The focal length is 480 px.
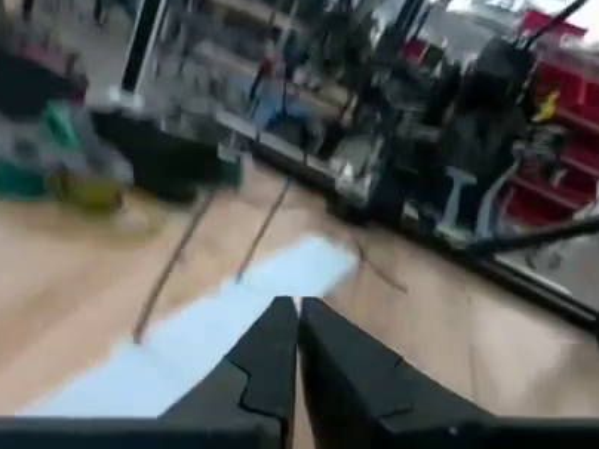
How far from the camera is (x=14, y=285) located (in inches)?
11.86

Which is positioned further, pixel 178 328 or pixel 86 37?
pixel 86 37

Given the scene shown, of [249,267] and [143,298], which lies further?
[249,267]

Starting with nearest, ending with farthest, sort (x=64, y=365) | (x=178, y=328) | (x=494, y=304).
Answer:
1. (x=64, y=365)
2. (x=178, y=328)
3. (x=494, y=304)

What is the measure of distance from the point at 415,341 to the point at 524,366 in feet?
0.434

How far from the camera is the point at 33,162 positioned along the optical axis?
0.400 meters

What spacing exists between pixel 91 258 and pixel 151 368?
11.8 cm

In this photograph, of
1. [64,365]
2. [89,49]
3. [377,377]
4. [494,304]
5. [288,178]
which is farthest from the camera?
[89,49]

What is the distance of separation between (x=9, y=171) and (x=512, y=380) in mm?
495

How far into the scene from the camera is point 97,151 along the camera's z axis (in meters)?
0.472

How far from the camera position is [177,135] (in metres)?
0.569

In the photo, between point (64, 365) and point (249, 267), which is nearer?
point (64, 365)

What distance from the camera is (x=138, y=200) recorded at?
0.474m

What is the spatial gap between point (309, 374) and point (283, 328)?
0.012 metres

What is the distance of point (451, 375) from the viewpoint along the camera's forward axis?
0.428 m

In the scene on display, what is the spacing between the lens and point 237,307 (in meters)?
0.384

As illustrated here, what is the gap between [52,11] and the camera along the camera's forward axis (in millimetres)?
4000

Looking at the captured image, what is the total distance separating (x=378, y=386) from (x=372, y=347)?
0.013 metres

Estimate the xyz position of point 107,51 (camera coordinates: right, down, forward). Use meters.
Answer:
(-1.570, -1.418, 3.810)

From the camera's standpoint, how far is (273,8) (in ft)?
11.018

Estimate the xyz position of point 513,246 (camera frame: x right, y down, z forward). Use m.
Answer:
(0.301, 0.032, 0.706)

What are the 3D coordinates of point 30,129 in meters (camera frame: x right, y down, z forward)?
(-0.268, -0.095, 0.456)

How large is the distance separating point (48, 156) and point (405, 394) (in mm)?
438
